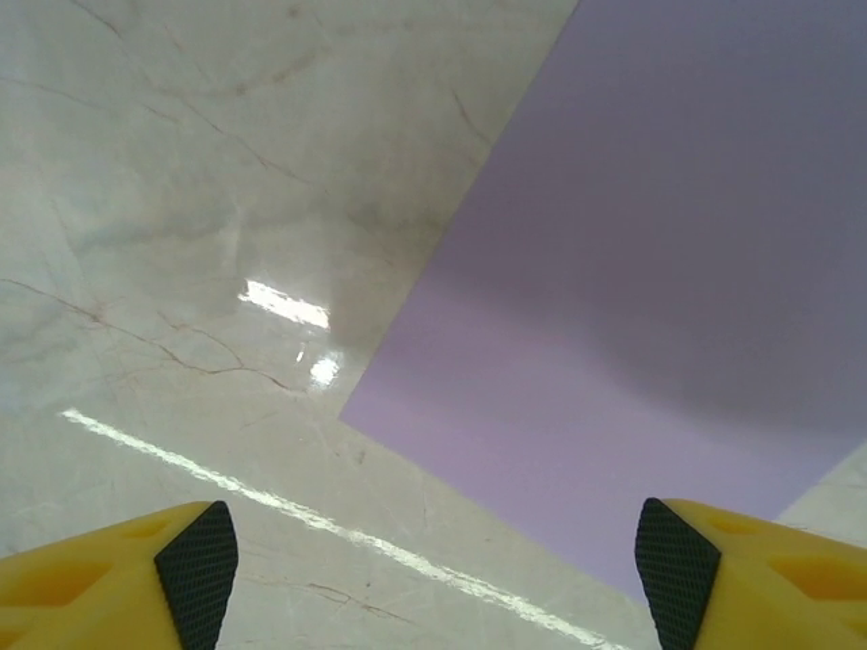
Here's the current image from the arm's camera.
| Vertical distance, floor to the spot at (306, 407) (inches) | 0.0 |
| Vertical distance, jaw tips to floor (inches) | 1.5 |
